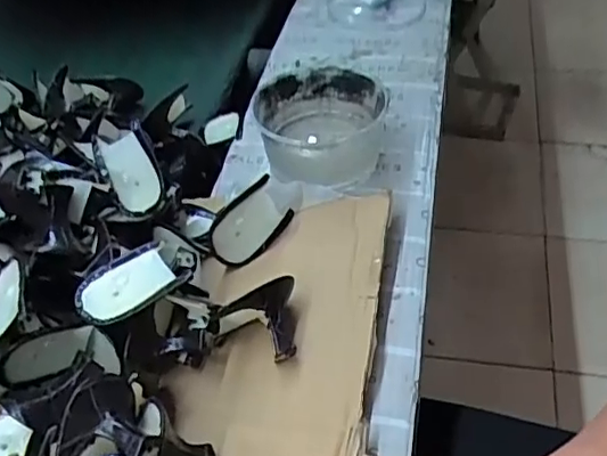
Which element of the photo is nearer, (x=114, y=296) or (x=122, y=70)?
(x=114, y=296)

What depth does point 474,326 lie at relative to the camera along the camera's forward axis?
1717 millimetres

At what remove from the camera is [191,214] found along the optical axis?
549mm

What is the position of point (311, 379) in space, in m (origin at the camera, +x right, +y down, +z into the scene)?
(0.005, 0.099, 0.430)

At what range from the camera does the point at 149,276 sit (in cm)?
42.8

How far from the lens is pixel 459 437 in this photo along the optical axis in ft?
1.75

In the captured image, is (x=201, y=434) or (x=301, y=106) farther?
(x=301, y=106)

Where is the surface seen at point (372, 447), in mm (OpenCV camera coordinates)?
(43, 136, 403)

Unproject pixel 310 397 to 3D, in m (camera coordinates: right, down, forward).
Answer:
(0.005, 0.109, 0.422)

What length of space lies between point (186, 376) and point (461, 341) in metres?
1.39

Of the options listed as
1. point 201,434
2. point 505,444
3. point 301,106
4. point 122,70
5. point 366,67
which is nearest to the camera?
point 201,434

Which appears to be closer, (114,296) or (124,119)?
(114,296)

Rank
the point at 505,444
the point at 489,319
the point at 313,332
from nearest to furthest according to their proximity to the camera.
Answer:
the point at 313,332 < the point at 505,444 < the point at 489,319

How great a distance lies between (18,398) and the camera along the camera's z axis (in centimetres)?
39.1

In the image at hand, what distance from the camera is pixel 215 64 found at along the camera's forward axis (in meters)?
0.76

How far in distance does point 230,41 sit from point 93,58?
0.18 m

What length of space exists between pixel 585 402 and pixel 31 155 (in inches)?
52.13

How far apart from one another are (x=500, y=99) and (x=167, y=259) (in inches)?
82.30

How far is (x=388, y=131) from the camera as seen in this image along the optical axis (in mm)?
633

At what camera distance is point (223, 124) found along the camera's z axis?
0.67 meters

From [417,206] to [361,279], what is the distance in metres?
0.11

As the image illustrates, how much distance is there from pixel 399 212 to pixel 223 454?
241mm

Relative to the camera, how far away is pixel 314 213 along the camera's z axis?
539 mm
